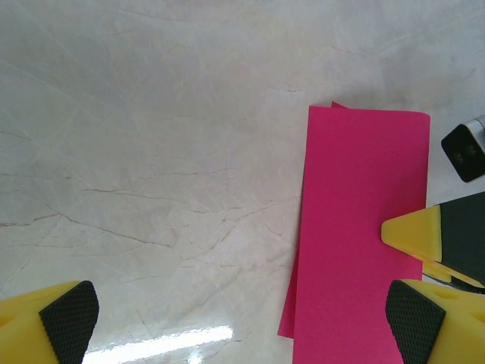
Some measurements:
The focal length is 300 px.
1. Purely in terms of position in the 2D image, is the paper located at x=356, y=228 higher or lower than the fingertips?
Higher.
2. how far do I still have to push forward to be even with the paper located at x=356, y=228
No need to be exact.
~115 mm.
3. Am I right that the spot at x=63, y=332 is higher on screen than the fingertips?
No.
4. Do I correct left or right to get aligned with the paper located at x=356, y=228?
Right.
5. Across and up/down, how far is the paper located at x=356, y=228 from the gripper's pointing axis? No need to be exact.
Right by 88 mm and down by 55 mm.
